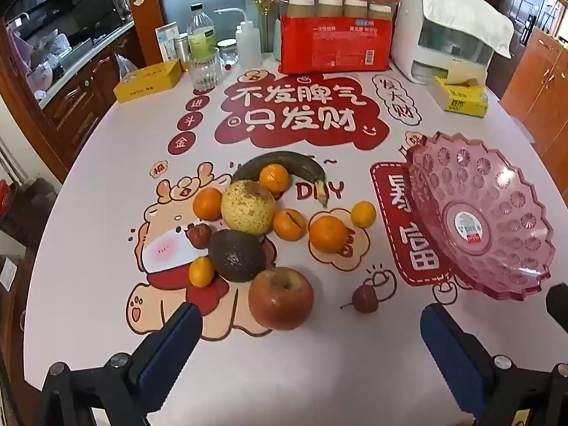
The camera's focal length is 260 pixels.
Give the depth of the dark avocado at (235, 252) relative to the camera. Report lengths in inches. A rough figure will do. approximately 11 in
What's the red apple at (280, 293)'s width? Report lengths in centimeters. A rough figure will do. approximately 7 cm
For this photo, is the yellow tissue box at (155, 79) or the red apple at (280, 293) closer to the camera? the red apple
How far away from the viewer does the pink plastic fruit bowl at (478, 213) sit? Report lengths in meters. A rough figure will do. approximately 0.36 m
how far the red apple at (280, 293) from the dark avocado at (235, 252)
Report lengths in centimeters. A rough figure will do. approximately 7 cm
